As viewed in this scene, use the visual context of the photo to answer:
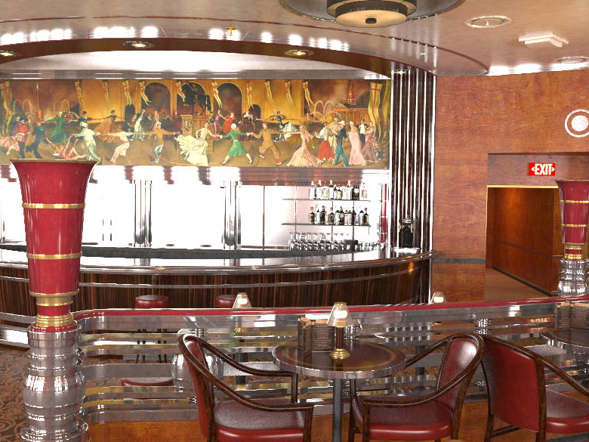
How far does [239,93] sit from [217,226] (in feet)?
6.85

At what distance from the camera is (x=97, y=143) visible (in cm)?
1031

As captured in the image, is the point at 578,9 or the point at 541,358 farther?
the point at 578,9

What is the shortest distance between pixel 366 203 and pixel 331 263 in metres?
2.71

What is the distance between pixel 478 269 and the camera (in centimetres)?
981

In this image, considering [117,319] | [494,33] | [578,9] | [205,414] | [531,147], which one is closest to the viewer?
[205,414]

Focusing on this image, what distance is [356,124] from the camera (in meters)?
10.1

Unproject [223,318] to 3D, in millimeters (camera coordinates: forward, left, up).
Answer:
(3458, 369, -504)

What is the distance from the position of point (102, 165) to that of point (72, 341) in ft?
25.1

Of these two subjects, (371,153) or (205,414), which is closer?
(205,414)

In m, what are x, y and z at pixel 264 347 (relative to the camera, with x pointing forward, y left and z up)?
(3.50, 0.16, -0.66)

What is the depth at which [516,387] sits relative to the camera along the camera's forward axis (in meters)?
3.20

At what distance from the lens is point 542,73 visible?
30.6ft

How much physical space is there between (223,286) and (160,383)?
3.56m

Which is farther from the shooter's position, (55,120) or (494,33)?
(55,120)

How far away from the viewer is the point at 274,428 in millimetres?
2958

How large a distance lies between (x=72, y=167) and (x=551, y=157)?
8.25 metres

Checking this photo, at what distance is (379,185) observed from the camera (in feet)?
33.8

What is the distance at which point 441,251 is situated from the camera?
32.2 feet

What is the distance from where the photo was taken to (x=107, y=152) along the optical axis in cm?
1030

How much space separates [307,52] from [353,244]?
3151 millimetres

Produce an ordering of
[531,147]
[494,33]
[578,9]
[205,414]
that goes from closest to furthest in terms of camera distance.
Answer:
[205,414] → [578,9] → [494,33] → [531,147]

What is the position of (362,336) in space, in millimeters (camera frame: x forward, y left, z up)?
(8268, -829, -1419)
